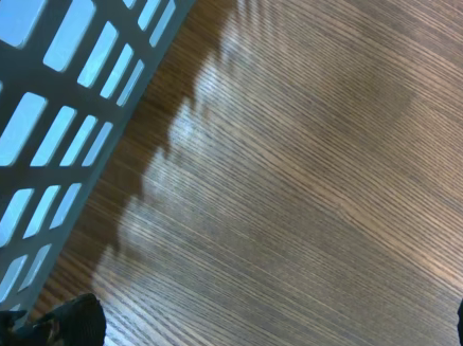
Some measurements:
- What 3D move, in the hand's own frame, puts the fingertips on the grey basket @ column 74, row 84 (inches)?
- left by 3.6in; up by 1.9in; forward by 3.4in
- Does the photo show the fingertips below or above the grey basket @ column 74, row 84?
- below
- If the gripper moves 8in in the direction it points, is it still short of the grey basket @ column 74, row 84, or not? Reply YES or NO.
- NO
